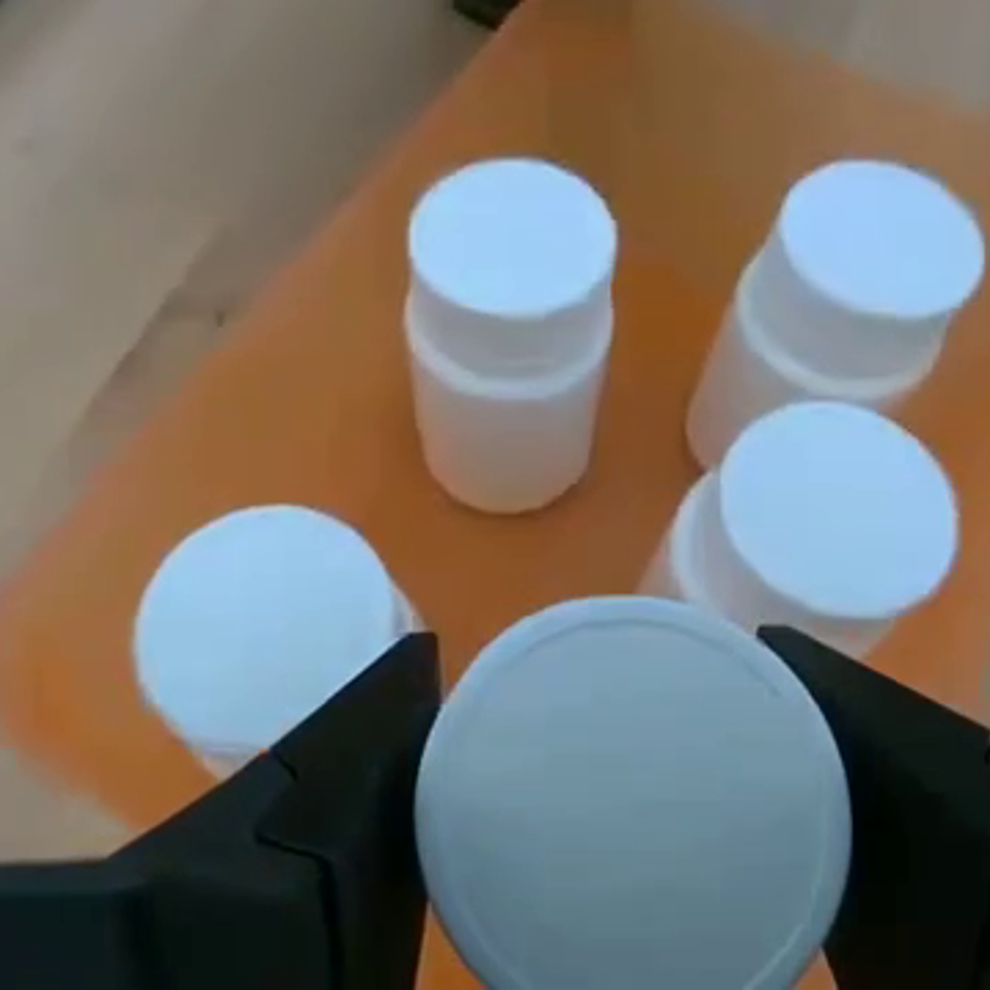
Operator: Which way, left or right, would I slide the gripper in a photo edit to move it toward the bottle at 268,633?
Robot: left
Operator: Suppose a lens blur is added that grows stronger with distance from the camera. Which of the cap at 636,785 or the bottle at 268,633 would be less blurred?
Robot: the cap
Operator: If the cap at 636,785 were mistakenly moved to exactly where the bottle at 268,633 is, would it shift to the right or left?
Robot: left
